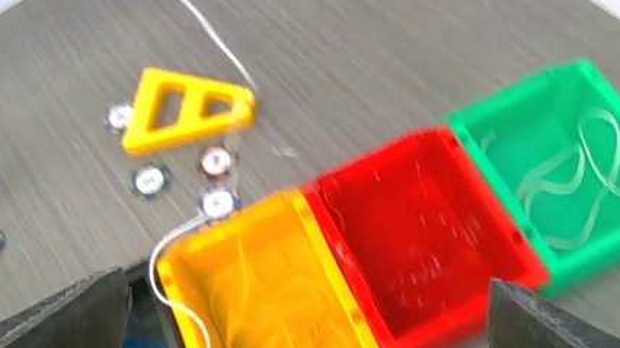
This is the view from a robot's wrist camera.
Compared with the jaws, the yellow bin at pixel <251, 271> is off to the left.
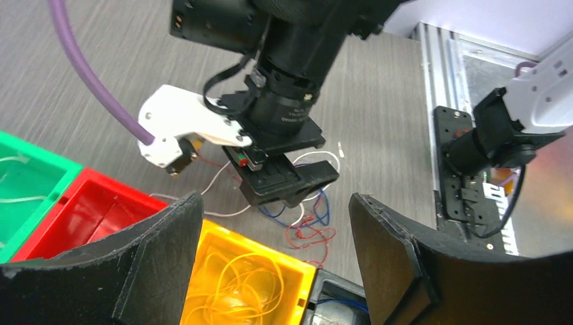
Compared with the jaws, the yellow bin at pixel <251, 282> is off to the left.
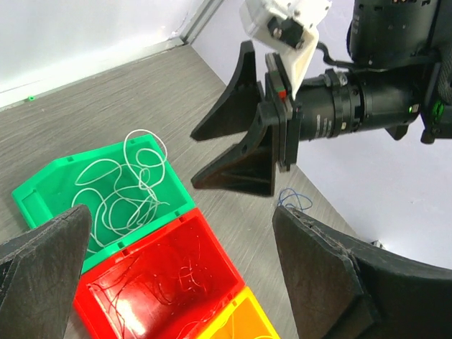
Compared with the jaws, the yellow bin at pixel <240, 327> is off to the right.
